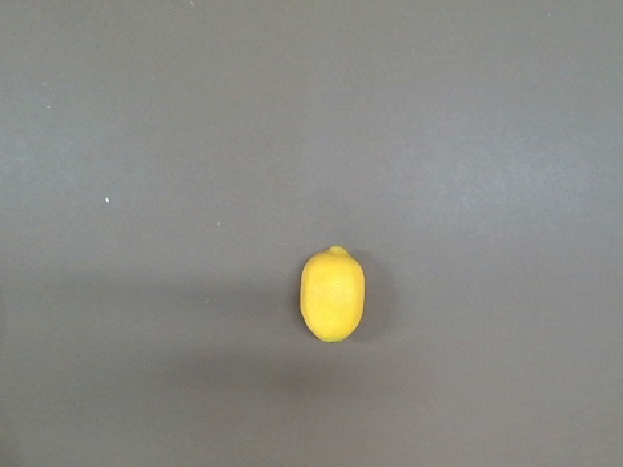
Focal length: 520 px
the lemon at column 333, row 276 z-depth	47.8 cm.
the lemon at column 333, row 276 span	9.0 cm.
true width of the lemon at column 333, row 276	5.9 cm.
